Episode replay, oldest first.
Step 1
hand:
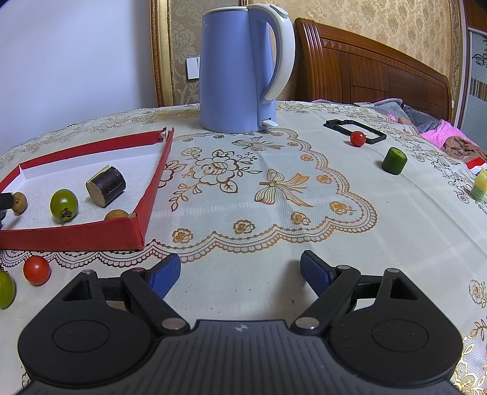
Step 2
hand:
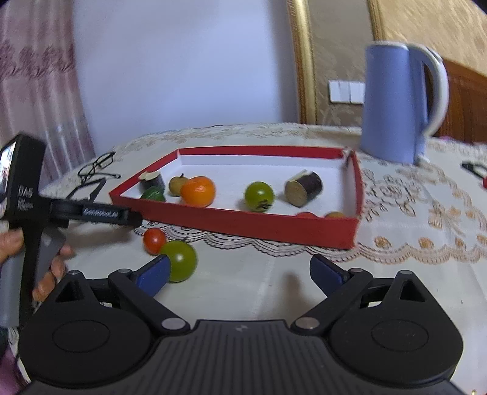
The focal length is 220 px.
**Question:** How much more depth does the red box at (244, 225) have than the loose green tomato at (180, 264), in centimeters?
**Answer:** 4.2

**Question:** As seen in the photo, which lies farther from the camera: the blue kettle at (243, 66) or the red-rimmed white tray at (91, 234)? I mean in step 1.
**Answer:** blue kettle

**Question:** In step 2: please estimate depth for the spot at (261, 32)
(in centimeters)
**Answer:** 78.1

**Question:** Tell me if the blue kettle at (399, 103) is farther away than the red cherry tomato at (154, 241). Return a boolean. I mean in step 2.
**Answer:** True

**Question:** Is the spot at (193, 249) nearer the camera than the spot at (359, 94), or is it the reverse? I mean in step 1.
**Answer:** spot at (193, 249)

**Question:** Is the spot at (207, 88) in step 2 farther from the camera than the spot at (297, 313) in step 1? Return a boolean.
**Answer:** True

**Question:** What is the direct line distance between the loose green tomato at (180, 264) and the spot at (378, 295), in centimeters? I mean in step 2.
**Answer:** 14.1

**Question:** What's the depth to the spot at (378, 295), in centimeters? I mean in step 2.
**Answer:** 7.9

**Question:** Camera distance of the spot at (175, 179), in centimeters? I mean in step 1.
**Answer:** 25.7

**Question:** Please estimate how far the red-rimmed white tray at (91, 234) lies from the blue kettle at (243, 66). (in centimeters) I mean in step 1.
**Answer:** 31.8

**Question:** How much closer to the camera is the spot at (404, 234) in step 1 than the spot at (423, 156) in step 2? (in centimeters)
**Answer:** 14.5

